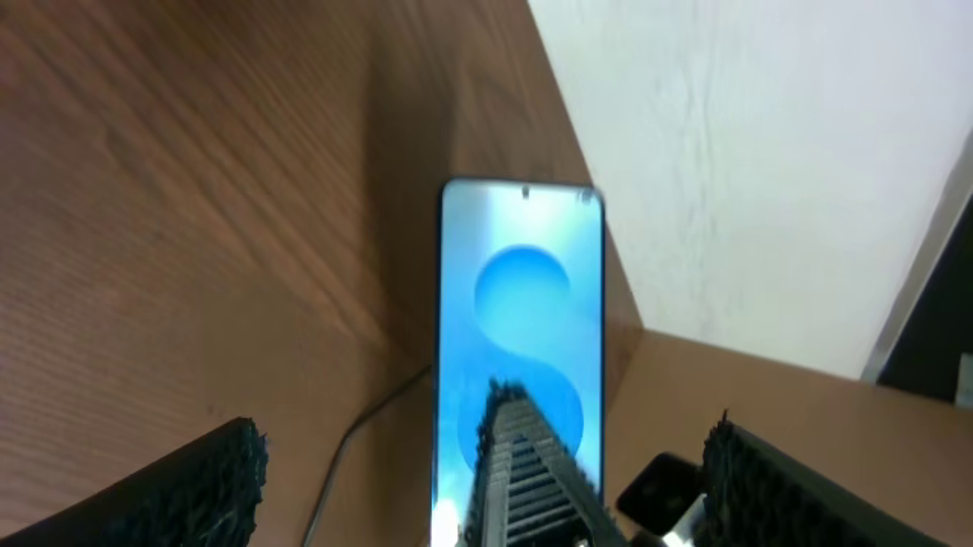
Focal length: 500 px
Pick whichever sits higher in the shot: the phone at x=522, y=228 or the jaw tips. The phone at x=522, y=228 is higher in the shot.
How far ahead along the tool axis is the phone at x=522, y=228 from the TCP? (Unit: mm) Something like 127 mm.
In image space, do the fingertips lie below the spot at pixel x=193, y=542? No.
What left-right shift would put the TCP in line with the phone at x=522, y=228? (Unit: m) 0.014 m to the right.
